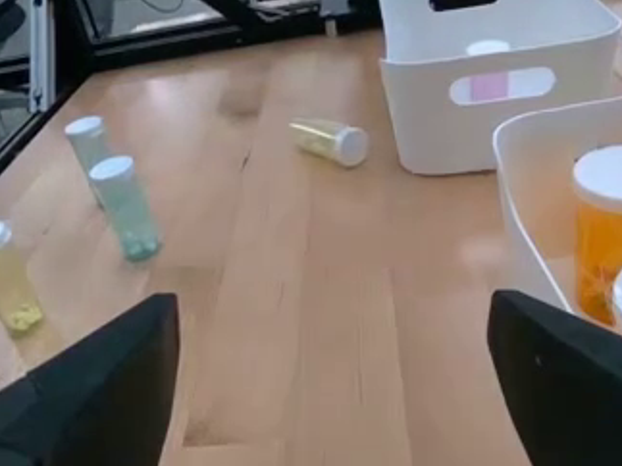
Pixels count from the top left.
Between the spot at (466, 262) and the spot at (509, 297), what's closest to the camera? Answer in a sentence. Weighing the spot at (466, 262) against the spot at (509, 297) for camera distance, the nearer is the spot at (509, 297).
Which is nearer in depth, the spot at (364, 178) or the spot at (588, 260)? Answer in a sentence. Of the spot at (364, 178) and the spot at (588, 260), the camera is closer to the spot at (588, 260).
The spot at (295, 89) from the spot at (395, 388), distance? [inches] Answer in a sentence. distance from the spot at (295, 89) to the spot at (395, 388) is roughly 14.5 inches
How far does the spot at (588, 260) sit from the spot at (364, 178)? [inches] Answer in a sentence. As the crow flies, the spot at (364, 178) to the spot at (588, 260) is 7.4 inches.
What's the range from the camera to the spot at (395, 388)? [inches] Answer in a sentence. The estimated depth of the spot at (395, 388) from the camera is 10.7 inches.
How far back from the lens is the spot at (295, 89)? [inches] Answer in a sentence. The distance from the camera to the spot at (295, 89) comes out to 22.8 inches.
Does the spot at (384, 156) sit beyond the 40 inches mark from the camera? No.
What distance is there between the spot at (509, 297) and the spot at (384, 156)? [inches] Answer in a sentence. The spot at (384, 156) lies at a distance from the spot at (509, 297) of about 13.7 inches.
